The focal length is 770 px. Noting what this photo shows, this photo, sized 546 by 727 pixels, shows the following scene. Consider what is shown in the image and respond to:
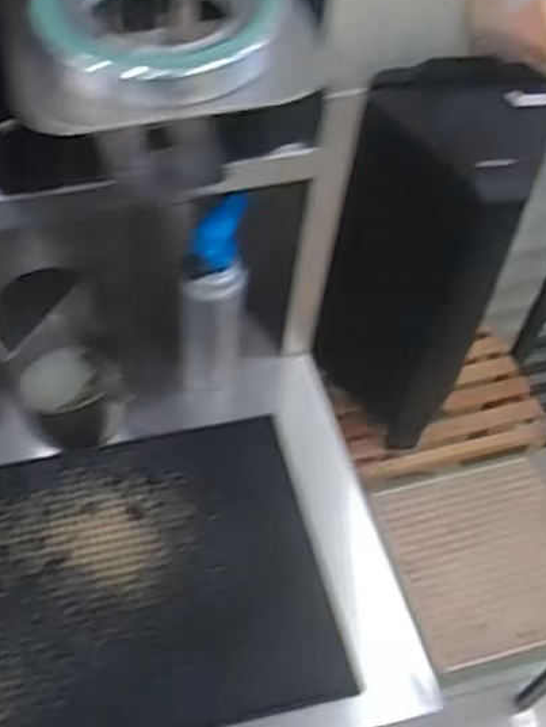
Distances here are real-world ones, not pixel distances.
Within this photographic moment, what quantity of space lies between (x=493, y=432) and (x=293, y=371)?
0.51 metres

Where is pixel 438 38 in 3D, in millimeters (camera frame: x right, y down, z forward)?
(198, -395, 975)

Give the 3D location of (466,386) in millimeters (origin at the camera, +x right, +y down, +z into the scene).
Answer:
(345, 43, 1432)

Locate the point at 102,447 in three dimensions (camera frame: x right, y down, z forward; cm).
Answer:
(-18.4, 9.1, 81.0)

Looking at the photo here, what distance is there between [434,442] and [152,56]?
0.93 meters

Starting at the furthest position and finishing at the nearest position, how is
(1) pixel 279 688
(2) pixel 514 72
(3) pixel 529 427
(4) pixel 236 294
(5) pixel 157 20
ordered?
(3) pixel 529 427 → (2) pixel 514 72 → (4) pixel 236 294 → (1) pixel 279 688 → (5) pixel 157 20

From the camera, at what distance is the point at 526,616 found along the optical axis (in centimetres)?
109.3

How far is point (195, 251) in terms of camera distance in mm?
693

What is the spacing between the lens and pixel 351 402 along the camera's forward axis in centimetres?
116.9

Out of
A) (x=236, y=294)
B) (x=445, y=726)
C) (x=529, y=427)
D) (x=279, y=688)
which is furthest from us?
(x=445, y=726)

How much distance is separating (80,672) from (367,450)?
0.67 metres

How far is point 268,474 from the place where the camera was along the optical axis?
0.80 metres

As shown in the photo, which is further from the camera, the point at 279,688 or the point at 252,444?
the point at 252,444

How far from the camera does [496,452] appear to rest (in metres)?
1.27

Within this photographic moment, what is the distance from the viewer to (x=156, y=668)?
0.68 metres

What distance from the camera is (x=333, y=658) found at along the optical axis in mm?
694

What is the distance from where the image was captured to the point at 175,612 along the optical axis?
0.71 m

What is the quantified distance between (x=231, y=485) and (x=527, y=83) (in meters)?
0.56

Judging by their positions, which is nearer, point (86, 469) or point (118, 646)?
point (118, 646)

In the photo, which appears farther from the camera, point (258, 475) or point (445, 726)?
point (445, 726)

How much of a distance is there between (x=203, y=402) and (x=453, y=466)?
1.642 feet

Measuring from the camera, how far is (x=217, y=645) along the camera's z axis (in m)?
0.69

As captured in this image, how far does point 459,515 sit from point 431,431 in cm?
13.7
